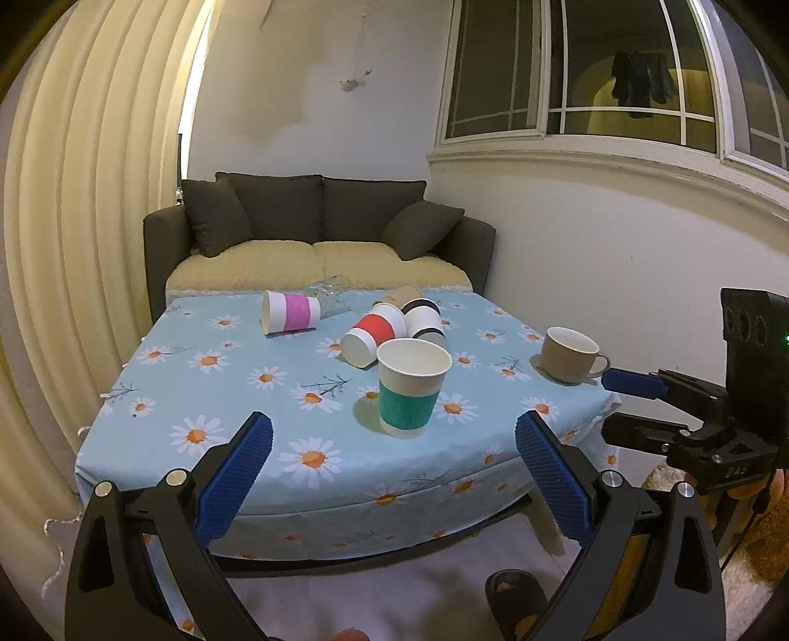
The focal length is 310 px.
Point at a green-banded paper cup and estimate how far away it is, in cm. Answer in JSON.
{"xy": [409, 361], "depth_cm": 30.7}
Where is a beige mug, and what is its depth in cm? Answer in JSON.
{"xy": [568, 357], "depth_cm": 42.5}
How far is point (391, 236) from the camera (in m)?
1.33
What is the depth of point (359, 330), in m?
0.42
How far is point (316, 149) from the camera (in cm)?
135.4
